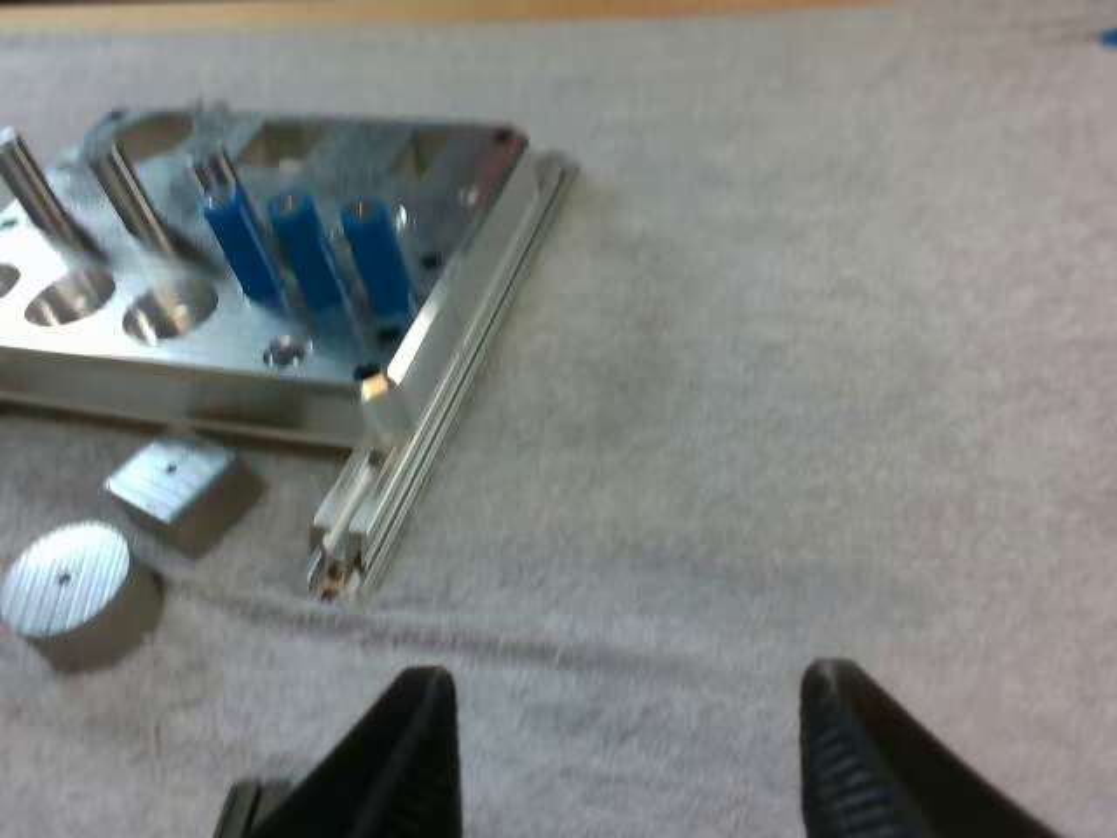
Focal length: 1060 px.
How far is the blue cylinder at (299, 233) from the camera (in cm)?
41.6
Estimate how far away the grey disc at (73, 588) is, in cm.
40.6
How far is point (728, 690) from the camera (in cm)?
35.3
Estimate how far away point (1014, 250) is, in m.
0.480
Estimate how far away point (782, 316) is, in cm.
47.3
